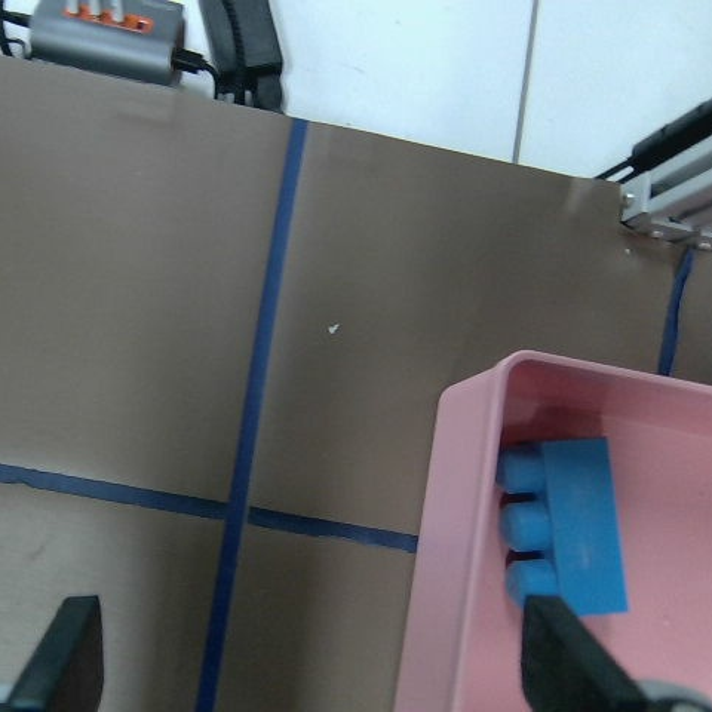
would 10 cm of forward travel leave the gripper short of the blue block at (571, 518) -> yes
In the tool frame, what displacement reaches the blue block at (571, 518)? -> right: 6.0 in, down: 2.1 in, forward: 8.2 in
